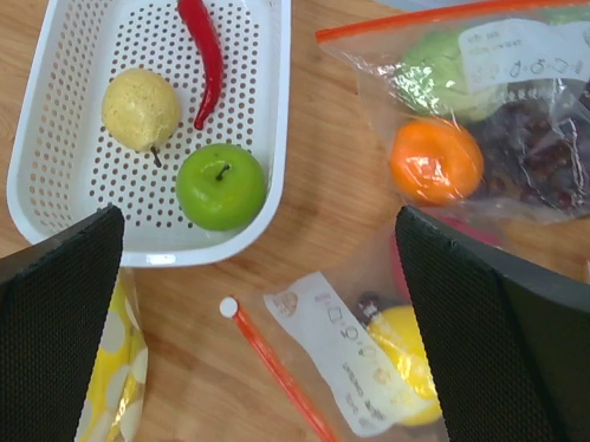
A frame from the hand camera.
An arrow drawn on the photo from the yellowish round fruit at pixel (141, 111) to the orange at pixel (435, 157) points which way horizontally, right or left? Right
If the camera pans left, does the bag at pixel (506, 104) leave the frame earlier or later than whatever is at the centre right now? Earlier
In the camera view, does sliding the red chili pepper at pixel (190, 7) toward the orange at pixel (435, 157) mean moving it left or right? Right
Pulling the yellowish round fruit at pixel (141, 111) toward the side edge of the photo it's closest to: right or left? Left
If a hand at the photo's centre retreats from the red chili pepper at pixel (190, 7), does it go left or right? Right
